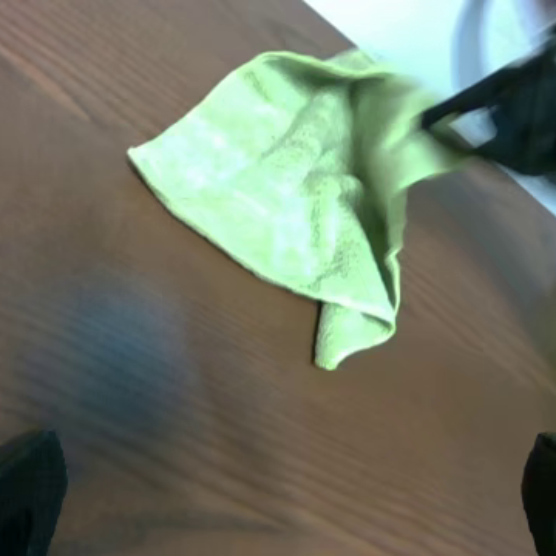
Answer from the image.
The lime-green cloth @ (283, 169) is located 286 mm from the end effector's fingertips.
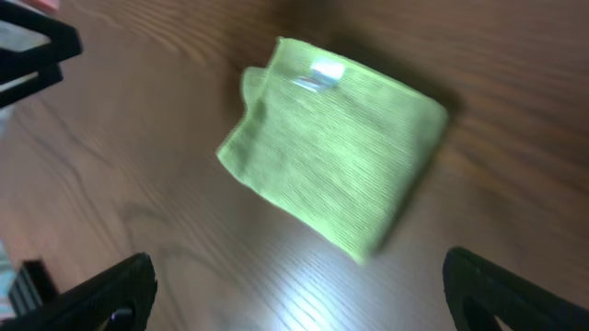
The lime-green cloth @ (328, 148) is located 136 mm from the end effector's fingertips.
